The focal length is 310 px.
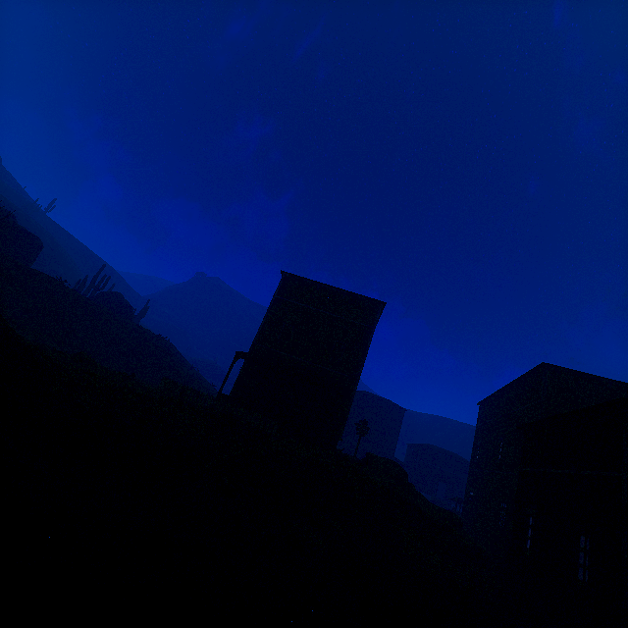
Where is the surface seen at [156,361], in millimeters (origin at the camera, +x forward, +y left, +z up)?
(33625, 16865, -5096)

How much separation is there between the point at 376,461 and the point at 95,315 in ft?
96.2

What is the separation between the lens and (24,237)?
33312 mm

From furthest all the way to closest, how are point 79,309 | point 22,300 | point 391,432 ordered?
point 391,432
point 79,309
point 22,300

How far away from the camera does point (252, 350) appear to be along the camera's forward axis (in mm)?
22703

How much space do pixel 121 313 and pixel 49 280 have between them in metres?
10.1

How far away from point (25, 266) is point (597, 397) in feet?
139

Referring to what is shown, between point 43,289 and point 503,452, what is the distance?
3741cm

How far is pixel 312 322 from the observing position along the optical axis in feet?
76.6

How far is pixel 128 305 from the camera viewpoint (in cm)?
4219

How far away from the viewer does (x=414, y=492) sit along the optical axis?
63.9ft

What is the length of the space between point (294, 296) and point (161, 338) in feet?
79.4

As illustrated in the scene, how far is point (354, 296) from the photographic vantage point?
24.0 metres

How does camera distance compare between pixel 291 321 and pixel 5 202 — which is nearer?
pixel 291 321

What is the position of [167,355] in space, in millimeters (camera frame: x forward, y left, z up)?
(36125, 16877, -4798)

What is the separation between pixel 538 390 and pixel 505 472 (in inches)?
234

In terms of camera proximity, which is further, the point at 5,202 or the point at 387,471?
the point at 5,202

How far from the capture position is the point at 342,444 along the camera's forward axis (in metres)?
45.5

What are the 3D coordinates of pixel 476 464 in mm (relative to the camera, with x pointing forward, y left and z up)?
(26781, -13851, -12847)

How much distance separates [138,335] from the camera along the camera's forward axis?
35281mm

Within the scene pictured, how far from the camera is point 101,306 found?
34125 mm

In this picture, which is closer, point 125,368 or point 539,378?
point 539,378

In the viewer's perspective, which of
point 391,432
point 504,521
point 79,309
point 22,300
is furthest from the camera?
point 391,432
